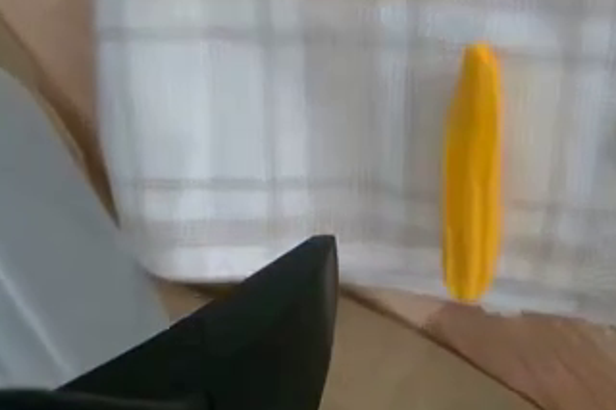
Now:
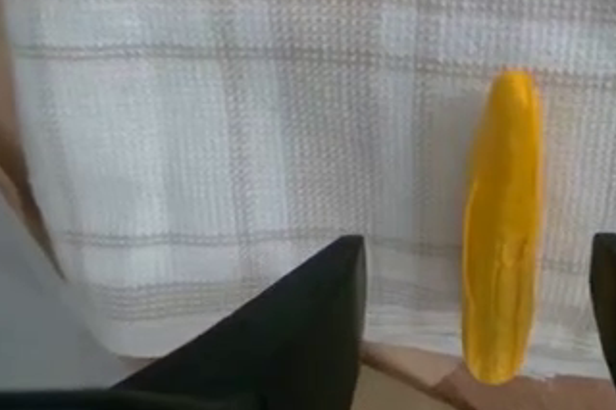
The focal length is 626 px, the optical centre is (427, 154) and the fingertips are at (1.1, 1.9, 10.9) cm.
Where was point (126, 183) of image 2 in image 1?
[181, 139]
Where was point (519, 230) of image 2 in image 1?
[486, 169]
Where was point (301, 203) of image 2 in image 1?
[317, 157]
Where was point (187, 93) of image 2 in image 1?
[233, 66]
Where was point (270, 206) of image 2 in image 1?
[293, 159]
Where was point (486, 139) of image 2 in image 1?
[460, 102]
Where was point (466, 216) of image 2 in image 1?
[446, 166]
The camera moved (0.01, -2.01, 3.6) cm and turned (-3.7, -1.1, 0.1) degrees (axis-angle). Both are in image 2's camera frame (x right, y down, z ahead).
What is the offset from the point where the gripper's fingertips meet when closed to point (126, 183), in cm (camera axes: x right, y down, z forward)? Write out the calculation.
Same point in image 1: (181, 139)
Lens distortion: small
Corrected for the turn = (181, 139) rotated by (3.7, 1.1, -0.1) degrees = (194, 99)
Shift in y = 99 - 183 = -84 px
Pixels from centre = 99 - 154 = -55 px
Depth = (focal length * move down - pixels from centre * move ahead) / shift = (626 * (-2.01) - (-55) * 3.6) / (-84) = (-1258.26 - (-198)) / (-84) = -1060.26 / (-84) = 12.6 cm
Right of the camera = (x - centre x) * depth / focal length = (126 - 427) * 12.6 / 626 = -6.1 cm
Down from the camera = (y - centre y) * depth / focal length = (183 - 154) * 12.6 / 626 = 0.6 cm
From the fingertips = (right, down, depth) - fingertips = (-6.1, 0.6, 12.6) - (1.1, 1.9, 10.9) = (-7.2, -1.3, 1.7) cm
Between the fingers? no
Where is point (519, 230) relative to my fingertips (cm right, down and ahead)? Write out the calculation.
Same point in image 1: (486, 169)
Lens distortion: small
Corrected for the turn = (486, 169) rotated by (3.7, 1.1, -0.1) degrees = (498, 128)
Shift in y = 128 - 230 = -102 px
Pixels from centre = 128 - 154 = -26 px
Depth = (focal length * move down - pixels from centre * move ahead) / shift = (626 * (-2.01) - (-26) * 3.6) / (-102) = (-1258.26 - (-93.6)) / (-102) = -1164.66 / (-102) = 11.4 cm
Right of the camera = (x - centre x) * depth / focal length = (519 - 427) * 11.4 / 626 = 1.7 cm
Down from the camera = (y - centre y) * depth / focal length = (230 - 154) * 11.4 / 626 = 1.4 cm
From the fingertips = (right, down, depth) - fingertips = (1.7, 1.4, 11.4) - (1.1, 1.9, 10.9) = (0.6, -0.5, 0.5) cm
Between the fingers? maybe
